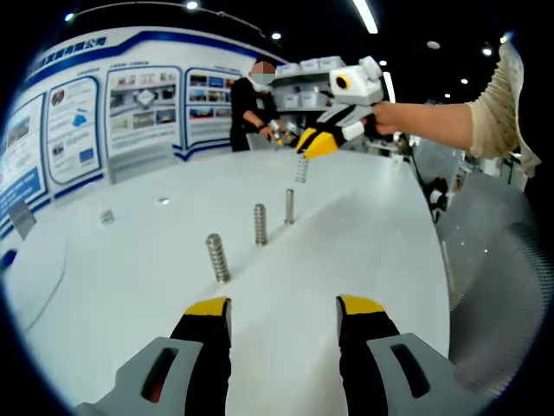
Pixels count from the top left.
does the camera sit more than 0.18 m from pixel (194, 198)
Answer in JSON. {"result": true}
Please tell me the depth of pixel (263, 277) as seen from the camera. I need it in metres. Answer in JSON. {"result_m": 0.195}
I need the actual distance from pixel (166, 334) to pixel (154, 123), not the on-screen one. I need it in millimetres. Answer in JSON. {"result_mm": 2169}
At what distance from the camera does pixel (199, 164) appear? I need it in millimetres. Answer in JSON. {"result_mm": 884}
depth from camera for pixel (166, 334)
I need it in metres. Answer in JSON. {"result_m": 0.115}
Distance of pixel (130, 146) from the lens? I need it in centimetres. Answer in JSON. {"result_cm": 136.2}
